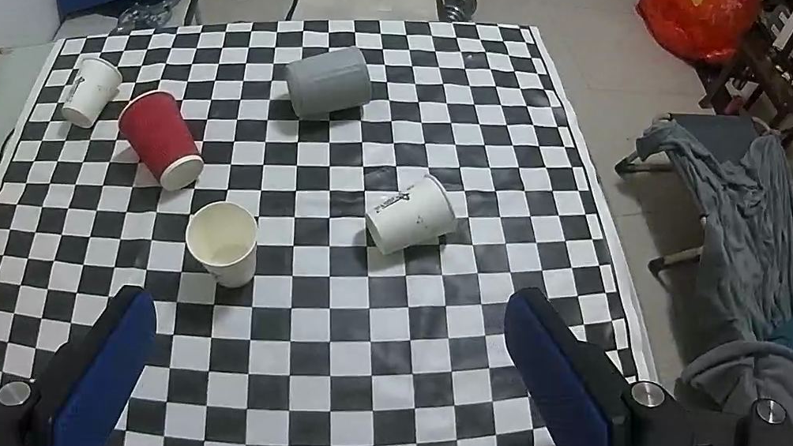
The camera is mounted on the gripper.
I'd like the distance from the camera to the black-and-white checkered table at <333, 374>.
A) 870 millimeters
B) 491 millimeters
B
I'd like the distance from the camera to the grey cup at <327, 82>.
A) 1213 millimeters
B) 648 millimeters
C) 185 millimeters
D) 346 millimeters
B
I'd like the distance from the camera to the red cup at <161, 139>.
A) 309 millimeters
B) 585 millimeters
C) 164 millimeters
B
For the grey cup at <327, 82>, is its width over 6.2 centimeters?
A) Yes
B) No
A
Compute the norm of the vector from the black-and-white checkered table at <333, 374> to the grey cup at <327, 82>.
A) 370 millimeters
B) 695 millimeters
A
